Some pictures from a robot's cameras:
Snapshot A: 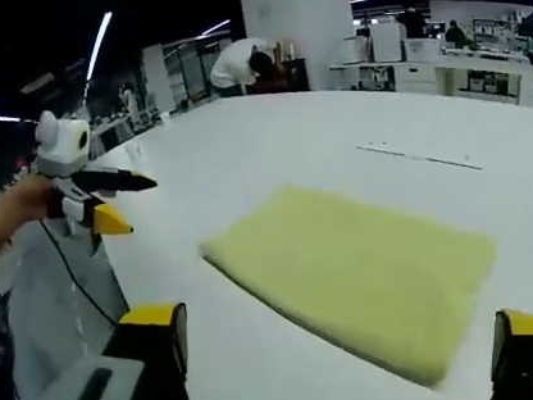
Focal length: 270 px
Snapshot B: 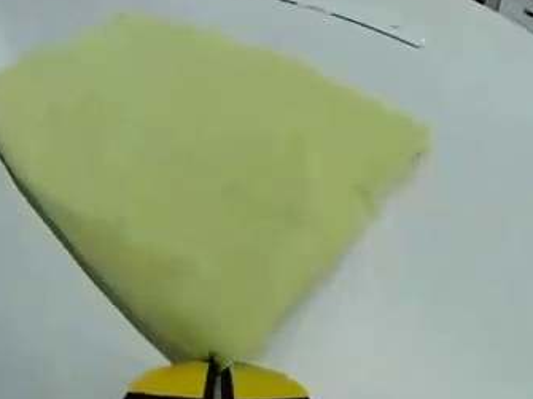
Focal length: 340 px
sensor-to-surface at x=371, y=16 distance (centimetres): 38.7
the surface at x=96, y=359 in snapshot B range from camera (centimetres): 11.6
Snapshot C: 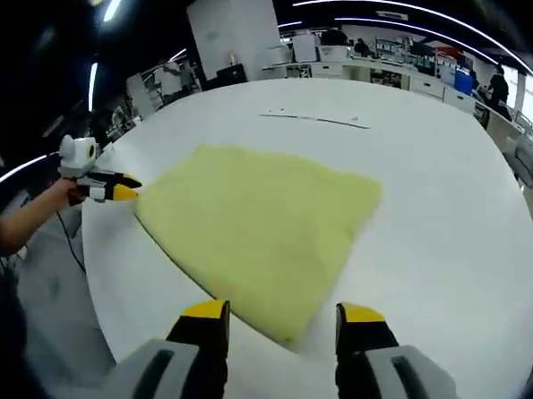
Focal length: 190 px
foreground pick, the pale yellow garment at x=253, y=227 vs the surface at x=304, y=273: surface at x=304, y=273
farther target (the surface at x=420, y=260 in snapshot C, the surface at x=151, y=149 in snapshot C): surface at x=151, y=149 in snapshot C
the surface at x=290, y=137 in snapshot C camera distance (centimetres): 35.2
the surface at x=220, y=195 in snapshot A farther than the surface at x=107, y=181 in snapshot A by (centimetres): 25.0
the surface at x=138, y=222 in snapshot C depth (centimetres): 27.2
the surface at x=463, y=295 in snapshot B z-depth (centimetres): 14.9
